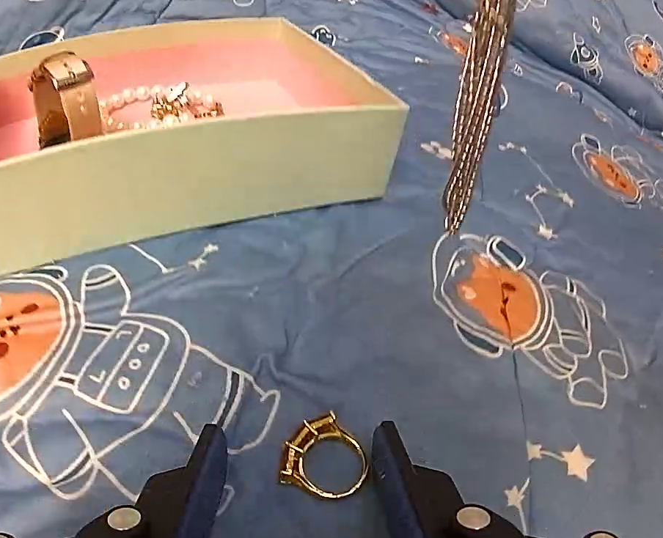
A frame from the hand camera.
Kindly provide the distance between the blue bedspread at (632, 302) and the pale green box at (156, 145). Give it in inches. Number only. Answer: 9.6
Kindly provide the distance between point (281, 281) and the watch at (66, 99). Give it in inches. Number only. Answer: 4.9
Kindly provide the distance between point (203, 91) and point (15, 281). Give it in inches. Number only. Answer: 7.1
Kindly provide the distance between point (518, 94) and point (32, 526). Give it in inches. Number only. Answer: 16.6
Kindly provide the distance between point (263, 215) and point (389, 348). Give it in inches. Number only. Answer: 3.1
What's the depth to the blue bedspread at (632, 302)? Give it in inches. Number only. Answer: 8.2
